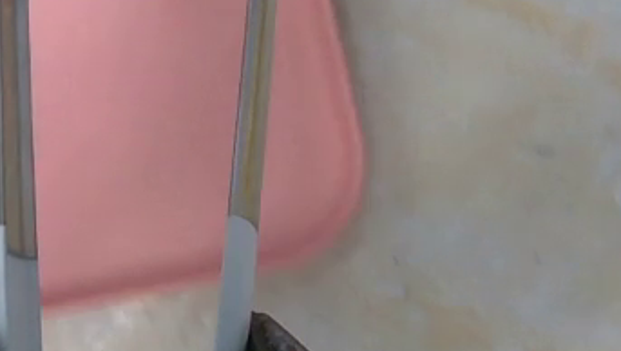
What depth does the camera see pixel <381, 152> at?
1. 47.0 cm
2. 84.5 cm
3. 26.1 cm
3
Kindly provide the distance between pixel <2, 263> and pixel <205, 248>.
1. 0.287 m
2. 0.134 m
2
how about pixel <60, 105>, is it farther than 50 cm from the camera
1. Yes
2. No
2
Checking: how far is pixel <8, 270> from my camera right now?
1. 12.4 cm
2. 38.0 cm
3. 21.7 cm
1
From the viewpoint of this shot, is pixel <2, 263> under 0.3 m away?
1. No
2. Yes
2
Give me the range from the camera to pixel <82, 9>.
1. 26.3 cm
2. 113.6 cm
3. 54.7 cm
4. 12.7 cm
1
